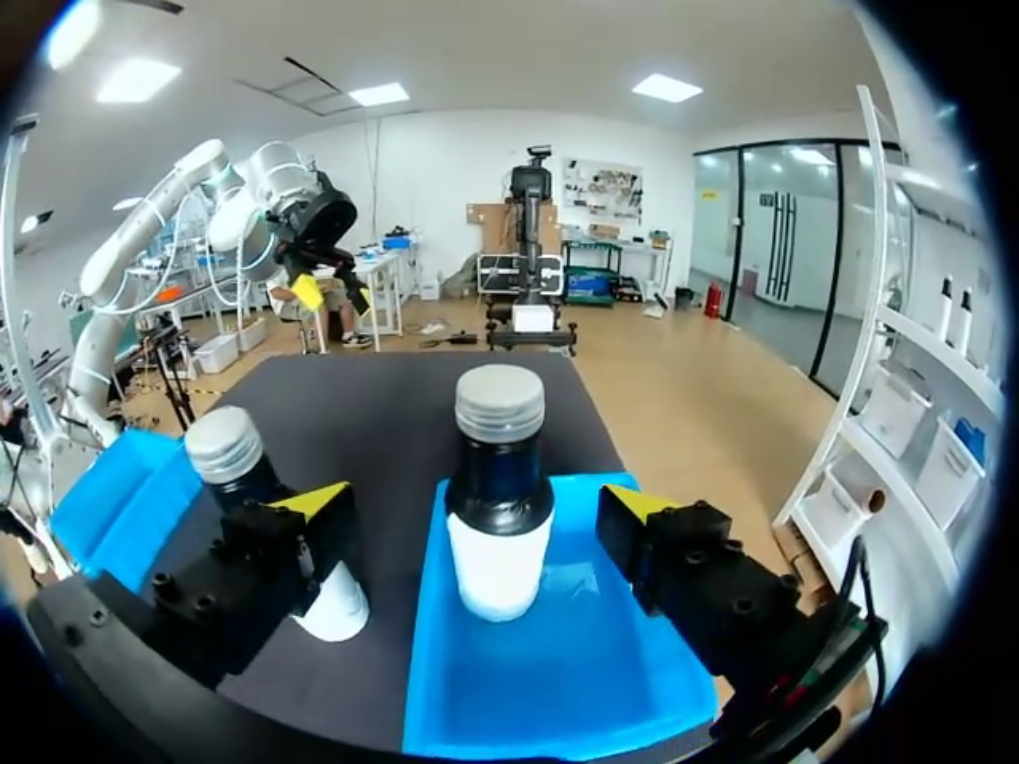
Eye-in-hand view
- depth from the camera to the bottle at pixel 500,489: 15cm
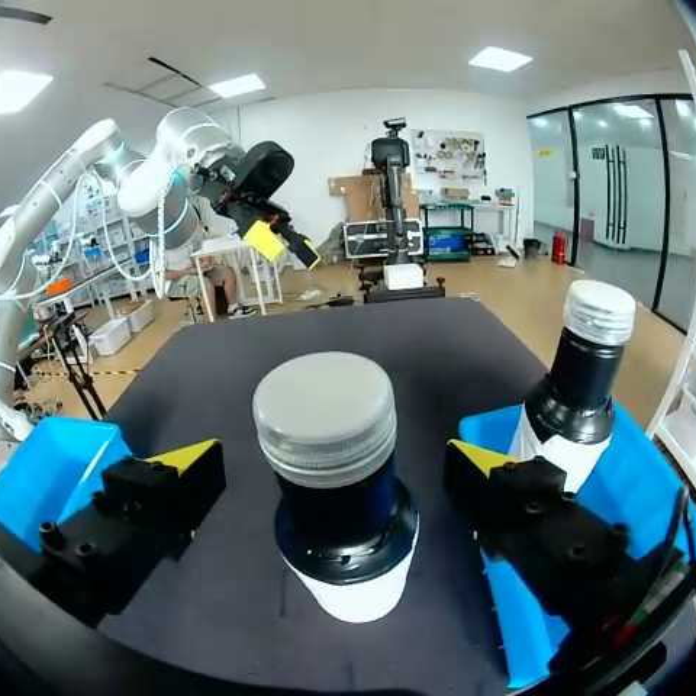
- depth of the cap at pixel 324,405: 8cm
